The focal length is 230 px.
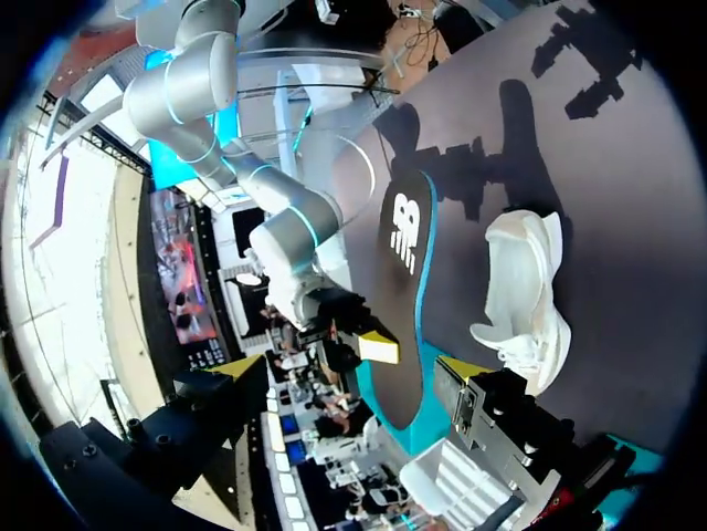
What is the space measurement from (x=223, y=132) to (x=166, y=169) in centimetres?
46.5

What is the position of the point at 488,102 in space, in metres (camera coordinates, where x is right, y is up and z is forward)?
(0.224, 0.275, 0.257)

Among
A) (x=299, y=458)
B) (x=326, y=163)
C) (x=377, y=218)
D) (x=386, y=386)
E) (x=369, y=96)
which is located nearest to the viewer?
(x=386, y=386)

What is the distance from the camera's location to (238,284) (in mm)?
6700

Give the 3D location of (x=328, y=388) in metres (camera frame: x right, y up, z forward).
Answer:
(-0.250, -1.275, 2.298)

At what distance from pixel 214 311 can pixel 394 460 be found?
625.3cm

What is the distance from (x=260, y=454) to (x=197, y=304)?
4.71 metres

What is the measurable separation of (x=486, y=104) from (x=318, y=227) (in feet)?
1.24

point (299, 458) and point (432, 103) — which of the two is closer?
point (432, 103)

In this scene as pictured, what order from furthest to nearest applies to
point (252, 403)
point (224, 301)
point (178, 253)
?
point (224, 301) → point (178, 253) → point (252, 403)

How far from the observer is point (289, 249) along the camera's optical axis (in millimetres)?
395

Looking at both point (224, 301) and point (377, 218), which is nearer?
point (377, 218)

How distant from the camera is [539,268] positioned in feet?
0.67

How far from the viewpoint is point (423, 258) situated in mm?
161

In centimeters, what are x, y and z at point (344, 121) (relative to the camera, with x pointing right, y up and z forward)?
(-9.0, 175.8, 234.6)

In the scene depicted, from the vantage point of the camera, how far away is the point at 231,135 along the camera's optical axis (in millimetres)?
1169

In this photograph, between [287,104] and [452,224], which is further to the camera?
[287,104]

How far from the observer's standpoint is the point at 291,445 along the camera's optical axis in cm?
484.5

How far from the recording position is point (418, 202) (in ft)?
0.53

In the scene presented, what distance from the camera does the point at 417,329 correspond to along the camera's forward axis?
177 millimetres

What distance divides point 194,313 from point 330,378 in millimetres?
5923

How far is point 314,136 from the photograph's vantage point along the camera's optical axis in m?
3.51

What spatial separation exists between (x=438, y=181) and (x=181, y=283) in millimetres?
7317
